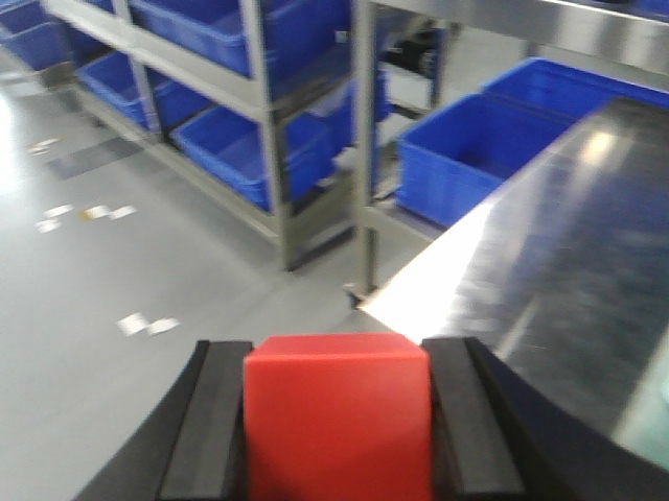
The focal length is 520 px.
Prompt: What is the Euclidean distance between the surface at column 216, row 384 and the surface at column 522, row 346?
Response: 0.33 m.

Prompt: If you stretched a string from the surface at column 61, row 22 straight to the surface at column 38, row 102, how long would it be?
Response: 0.61 m.

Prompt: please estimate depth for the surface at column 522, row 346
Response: 0.38 m.

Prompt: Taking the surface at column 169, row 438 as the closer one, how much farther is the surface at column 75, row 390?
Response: 1.15 m.

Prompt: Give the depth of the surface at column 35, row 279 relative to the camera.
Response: 1.53 m.

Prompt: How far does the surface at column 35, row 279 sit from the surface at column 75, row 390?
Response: 0.46 m.

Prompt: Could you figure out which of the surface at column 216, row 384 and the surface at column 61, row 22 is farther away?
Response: The surface at column 61, row 22.

